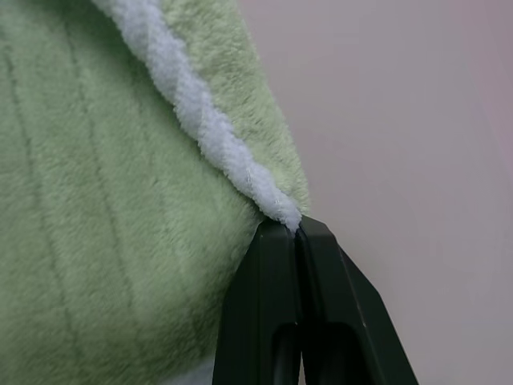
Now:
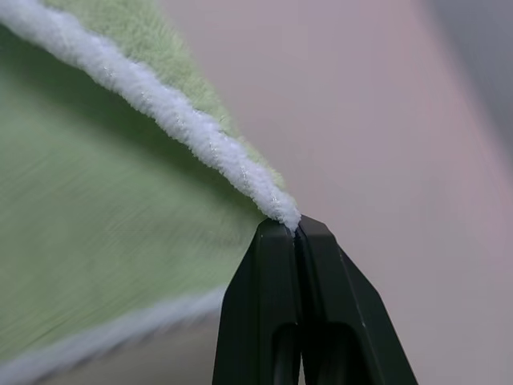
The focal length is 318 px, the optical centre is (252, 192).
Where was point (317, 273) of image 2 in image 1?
on the gripper
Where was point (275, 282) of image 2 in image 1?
on the gripper
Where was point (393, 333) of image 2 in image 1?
on the gripper
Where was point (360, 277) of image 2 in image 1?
on the gripper
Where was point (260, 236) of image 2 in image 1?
on the gripper
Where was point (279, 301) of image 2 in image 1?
on the gripper
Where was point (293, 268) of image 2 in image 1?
on the gripper
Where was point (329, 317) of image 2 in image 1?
on the gripper
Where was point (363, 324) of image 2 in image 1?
on the gripper
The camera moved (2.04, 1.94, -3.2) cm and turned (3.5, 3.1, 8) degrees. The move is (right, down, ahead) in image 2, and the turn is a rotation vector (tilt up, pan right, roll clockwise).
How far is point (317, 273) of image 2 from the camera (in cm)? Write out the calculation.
In image 1: it moves with the camera, so can't triangulate
Estimated depth ≈ 6.5 cm
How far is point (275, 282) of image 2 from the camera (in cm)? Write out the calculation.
In image 1: it moves with the camera, so can't triangulate
Estimated depth ≈ 6.3 cm
